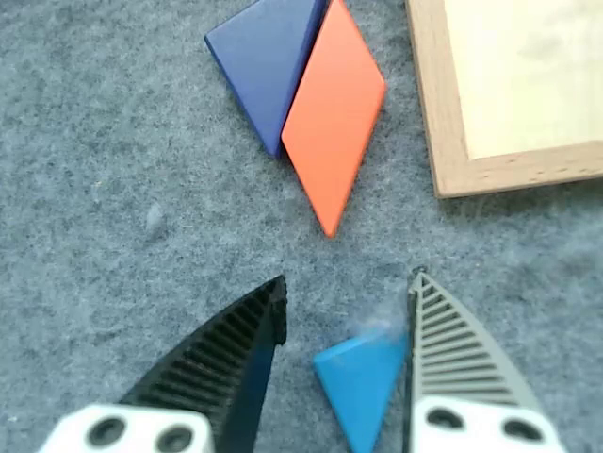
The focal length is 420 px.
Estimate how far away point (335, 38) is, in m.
0.126
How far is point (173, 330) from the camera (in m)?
0.137
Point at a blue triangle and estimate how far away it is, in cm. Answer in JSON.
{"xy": [260, 47], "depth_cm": 13.0}
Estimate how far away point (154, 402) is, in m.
0.081
